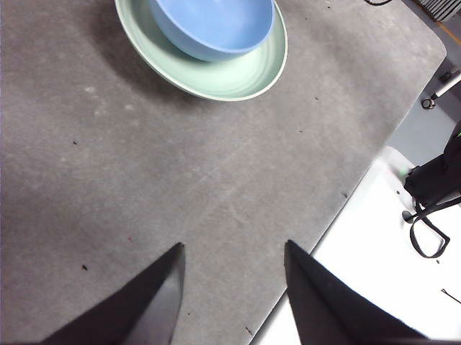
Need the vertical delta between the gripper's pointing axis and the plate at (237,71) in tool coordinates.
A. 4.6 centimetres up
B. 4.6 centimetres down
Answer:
A
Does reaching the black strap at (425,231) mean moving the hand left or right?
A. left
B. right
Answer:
B
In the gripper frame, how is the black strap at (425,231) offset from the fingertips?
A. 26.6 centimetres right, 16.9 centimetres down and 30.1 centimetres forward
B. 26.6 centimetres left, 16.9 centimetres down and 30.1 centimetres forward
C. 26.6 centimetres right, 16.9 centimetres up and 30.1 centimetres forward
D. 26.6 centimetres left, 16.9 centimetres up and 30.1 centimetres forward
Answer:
A
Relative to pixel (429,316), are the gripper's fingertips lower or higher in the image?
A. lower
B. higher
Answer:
B
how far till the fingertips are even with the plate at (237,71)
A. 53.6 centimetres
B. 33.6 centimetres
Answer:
B
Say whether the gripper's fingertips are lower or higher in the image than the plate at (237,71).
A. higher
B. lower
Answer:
B
